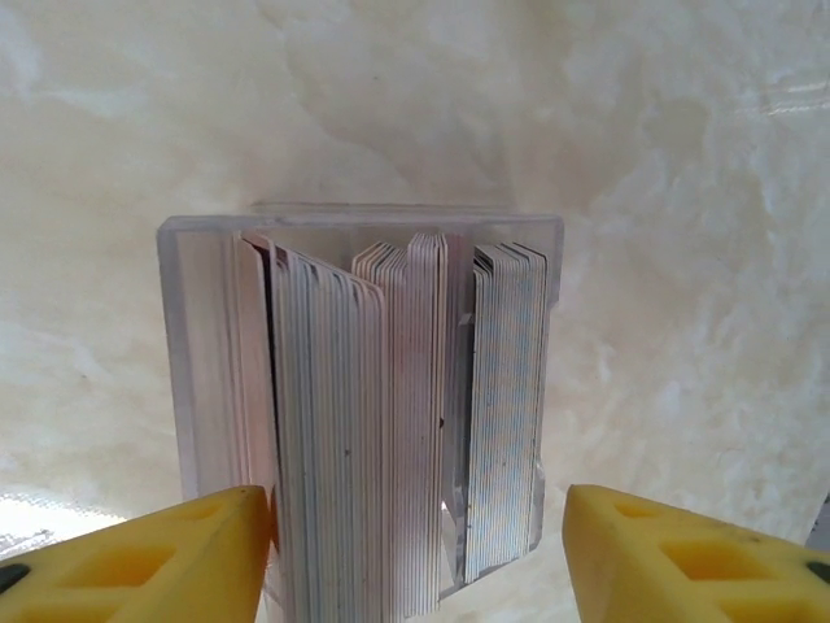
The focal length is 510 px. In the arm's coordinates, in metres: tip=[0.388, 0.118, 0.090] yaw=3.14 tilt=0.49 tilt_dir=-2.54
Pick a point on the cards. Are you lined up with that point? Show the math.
Cards: at (376, 415)
Spot straight below the gripper: (401, 489)
Offset right in the image ≈ -0.004 m
Offset up in the image ≈ 0.016 m
Image right, in the arm's axes = (cos(yaw), sin(yaw)) = (cos(3.14), sin(3.14)) = (-1.000, 0.002)
Image up, in the arm's axes = (-sin(yaw), cos(yaw)) = (-0.002, -1.000)
Move = offset right × image right + offset up × image up = -0.004 × (-1.000, 0.002) + 0.016 × (-0.002, -1.000) = (0.004, -0.016) m
Target = tip + move = (0.388, 0.118) + (0.004, -0.016) = (0.392, 0.102) m
Distance to move = √(0.004² + (-0.016)²) = 0.016 m
Lined up (within 0.02 m)? 0.016 < 0.02, so yes
